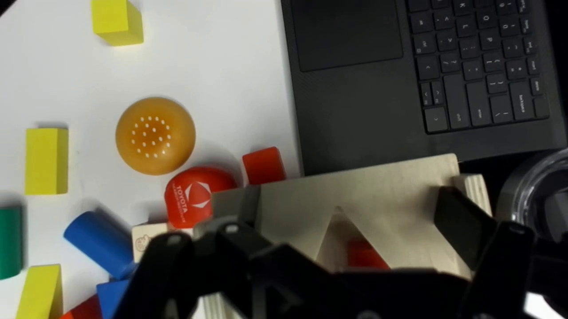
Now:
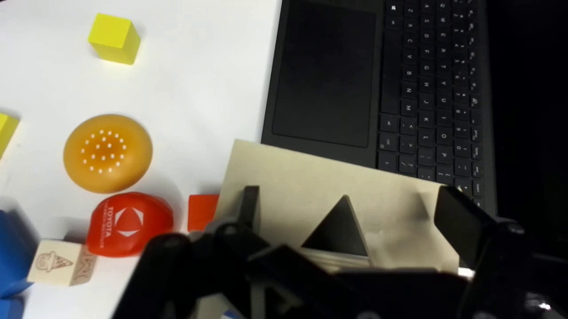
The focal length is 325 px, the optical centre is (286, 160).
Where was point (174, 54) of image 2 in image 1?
[179, 18]
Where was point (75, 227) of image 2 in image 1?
[154, 209]
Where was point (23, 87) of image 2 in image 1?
[58, 96]
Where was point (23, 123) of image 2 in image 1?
[72, 131]
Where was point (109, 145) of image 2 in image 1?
[154, 130]
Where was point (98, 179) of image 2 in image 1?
[156, 163]
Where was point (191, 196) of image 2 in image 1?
[244, 157]
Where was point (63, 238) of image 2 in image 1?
[148, 221]
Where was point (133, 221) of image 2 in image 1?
[202, 193]
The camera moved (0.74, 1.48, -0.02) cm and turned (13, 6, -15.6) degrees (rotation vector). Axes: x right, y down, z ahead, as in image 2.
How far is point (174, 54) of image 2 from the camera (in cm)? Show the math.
Match in image 1: (179, 18)
Lens distortion: small
Corrected for the turn = (179, 18) rotated by (-13, -6, 15.6) degrees = (182, 69)
Disparity in y = 69 - 54 = 15 px
Pixels from centre = 69 - 160 = -91 px
Depth = (focal length * move down - pixels from centre * move ahead) / disparity = (325 * 1.48 - (-91) * (-0.02)) / 15 = (481 - 1.82) / 15 = 479.18 / 15 = 31.9 cm
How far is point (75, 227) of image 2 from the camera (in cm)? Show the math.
Match in image 1: (154, 209)
Lens distortion: small
Corrected for the turn = (154, 209) rotated by (-13, -6, 15.6) degrees = (85, 245)
Disparity in y = 245 - 227 = 18 px
Pixels from centre = 245 - 160 = 85 px
Depth = (focal length * move down - pixels from centre * move ahead) / disparity = (325 * 1.48 - 85 * (-0.02)) / 18 = (481 - (-1.7)) / 18 = 482.7 / 18 = 26.8 cm
